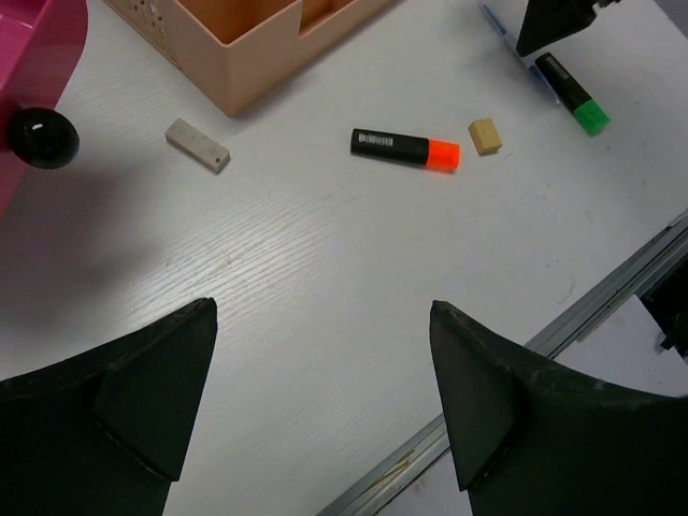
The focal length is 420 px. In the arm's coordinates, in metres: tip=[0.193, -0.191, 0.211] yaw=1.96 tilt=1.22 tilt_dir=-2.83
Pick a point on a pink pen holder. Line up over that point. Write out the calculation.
Pink pen holder: at (41, 31)
Where the gripper would land: (274, 361)
Gap right in the image ~ -0.133 m
Gap up in the image ~ 0.138 m
Image right, in the arm's axes = (cos(yaw), sin(yaw)) = (cos(1.96), sin(1.96)) = (-0.379, 0.925)
Image up, in the arm's axes = (-sin(yaw), cos(yaw)) = (-0.925, -0.379)
Move = gap right * image right + gap up * image up = -0.133 * (-0.379, 0.925) + 0.138 * (-0.925, -0.379) = (-0.077, -0.175) m
Goal = tip + move = (0.193, -0.191) + (-0.077, -0.175) = (0.116, -0.366) m
Length of the move = sqrt((-0.077)**2 + (-0.175)**2) = 0.191 m
Lined up before the move (within 0.02 m)? 0.191 >= 0.02, so no
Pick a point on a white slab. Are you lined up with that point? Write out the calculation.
White slab: at (324, 249)
Where the gripper would land: (274, 361)
Gap right in the image ~ 0.037 m
Gap up in the image ~ 0.096 m
Image right, in the arm's axes = (cos(yaw), sin(yaw)) = (cos(1.96), sin(1.96)) = (-0.379, 0.925)
Image up, in the arm's axes = (-sin(yaw), cos(yaw)) = (-0.925, -0.379)
Move = gap right * image right + gap up * image up = 0.037 * (-0.379, 0.925) + 0.096 * (-0.925, -0.379) = (-0.103, -0.002) m
Goal = tip + move = (0.193, -0.191) + (-0.103, -0.002) = (0.090, -0.193) m
Length of the move = sqrt((-0.103)**2 + (-0.002)**2) = 0.103 m
Lined up (within 0.02 m)? 0.103 >= 0.02, so no
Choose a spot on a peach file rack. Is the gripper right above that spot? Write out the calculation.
Peach file rack: at (238, 47)
Where the gripper would land: (274, 361)
Gap right in the image ~ -0.047 m
Gap up in the image ~ 0.220 m
Image right, in the arm's axes = (cos(yaw), sin(yaw)) = (cos(1.96), sin(1.96)) = (-0.379, 0.925)
Image up, in the arm's axes = (-sin(yaw), cos(yaw)) = (-0.925, -0.379)
Move = gap right * image right + gap up * image up = -0.047 * (-0.379, 0.925) + 0.220 * (-0.925, -0.379) = (-0.186, -0.127) m
Goal = tip + move = (0.193, -0.191) + (-0.186, -0.127) = (0.007, -0.318) m
Length of the move = sqrt((-0.186)**2 + (-0.127)**2) = 0.225 m
Lined up (within 0.02 m)? 0.225 >= 0.02, so no
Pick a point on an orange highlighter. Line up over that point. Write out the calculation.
Orange highlighter: at (433, 155)
Where the gripper would land: (274, 361)
Gap right in the image ~ 0.138 m
Gap up in the image ~ 0.193 m
Image right, in the arm's axes = (cos(yaw), sin(yaw)) = (cos(1.96), sin(1.96)) = (-0.379, 0.925)
Image up, in the arm's axes = (-sin(yaw), cos(yaw)) = (-0.925, -0.379)
Move = gap right * image right + gap up * image up = 0.138 * (-0.379, 0.925) + 0.193 * (-0.925, -0.379) = (-0.231, 0.055) m
Goal = tip + move = (0.193, -0.191) + (-0.231, 0.055) = (-0.038, -0.136) m
Length of the move = sqrt((-0.231)**2 + 0.055**2) = 0.237 m
Lined up before the move (within 0.02 m)? 0.237 >= 0.02, so no
